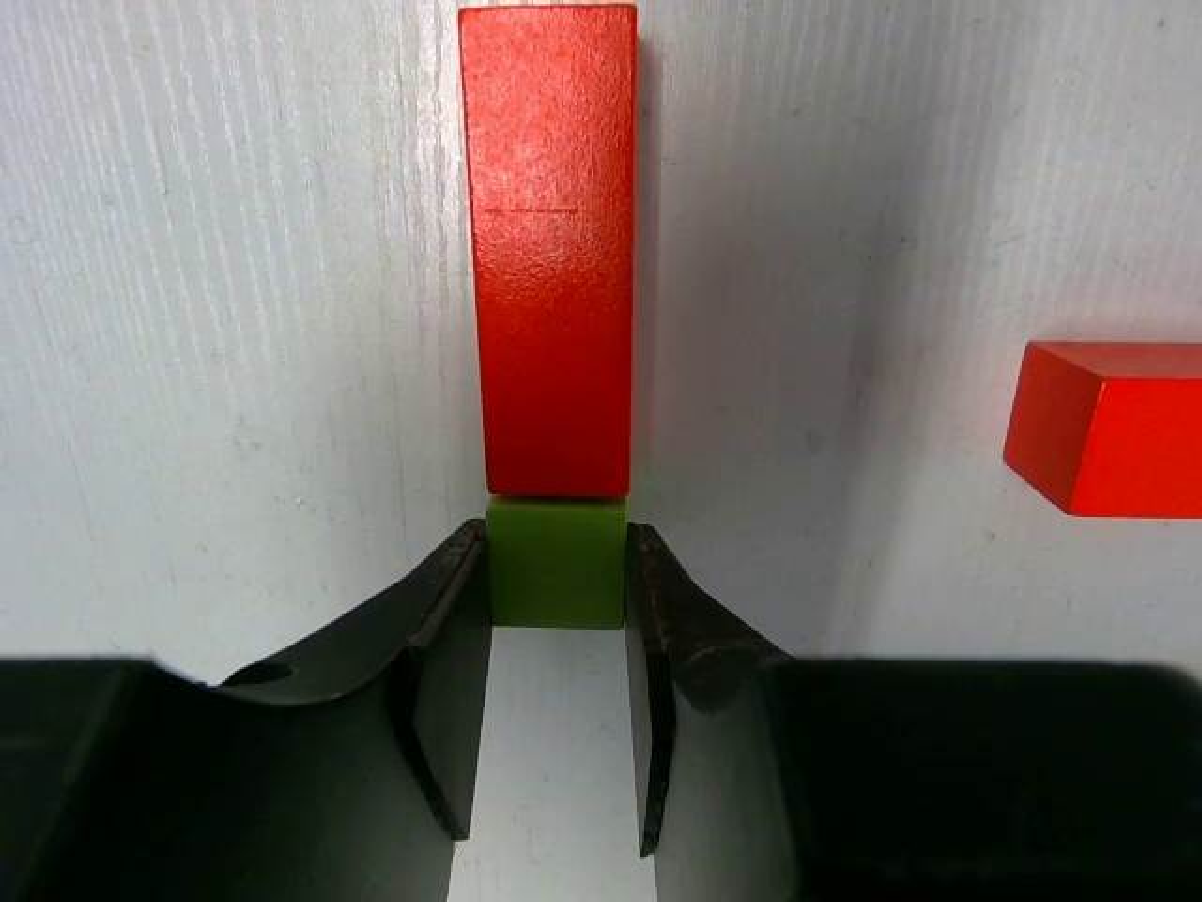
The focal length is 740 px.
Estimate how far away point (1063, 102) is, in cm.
12.2
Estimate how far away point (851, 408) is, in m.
0.144
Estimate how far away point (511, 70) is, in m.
0.103
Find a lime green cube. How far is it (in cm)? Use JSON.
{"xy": [556, 553], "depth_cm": 13.2}
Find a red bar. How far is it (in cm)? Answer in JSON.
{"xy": [549, 70], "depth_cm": 10.3}
